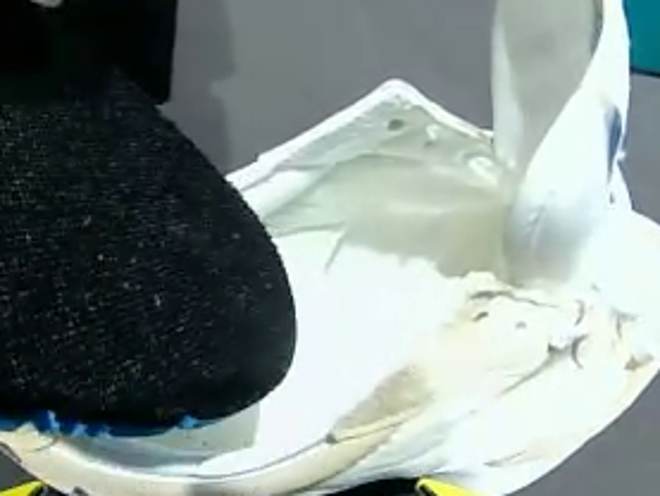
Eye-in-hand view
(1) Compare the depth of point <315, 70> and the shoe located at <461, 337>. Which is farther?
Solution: Point <315, 70>.
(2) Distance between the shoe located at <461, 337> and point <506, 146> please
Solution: 6.2 centimetres.
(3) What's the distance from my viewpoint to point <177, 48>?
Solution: 32.2 centimetres.
